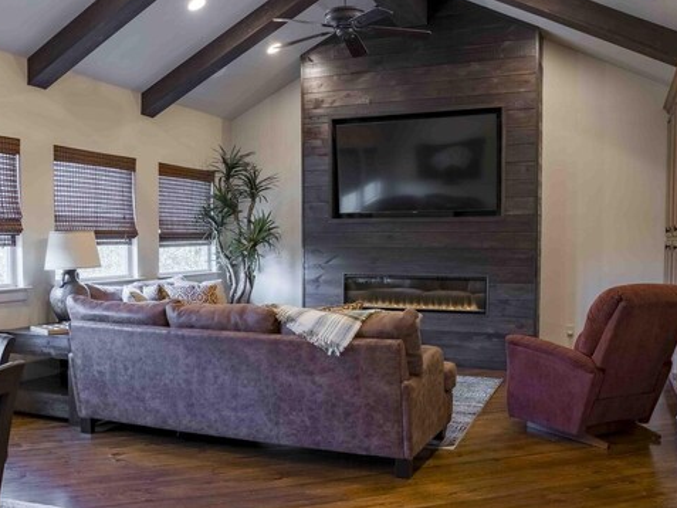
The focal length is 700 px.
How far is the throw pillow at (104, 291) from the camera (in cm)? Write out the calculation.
Endpoints: (83, 284), (121, 288)
Physical span ≈ 32.1 cm
Span in pixels = sqrt((121 - 83)^2 + (288 - 284)^2) = 38 px
Depth = focal length * physical span / span in pixels = 700 * 32.1 / 38 = 591.3 cm
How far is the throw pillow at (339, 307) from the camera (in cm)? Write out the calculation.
Endpoints: (319, 310), (364, 303)
Physical span ≈ 26.3 cm
Span in pixels = sqrt((364 - 319)^2 + (310 - 303)^2) = 46 px
Depth = focal length * physical span / span in pixels = 700 * 26.3 / 46 = 400.2 cm
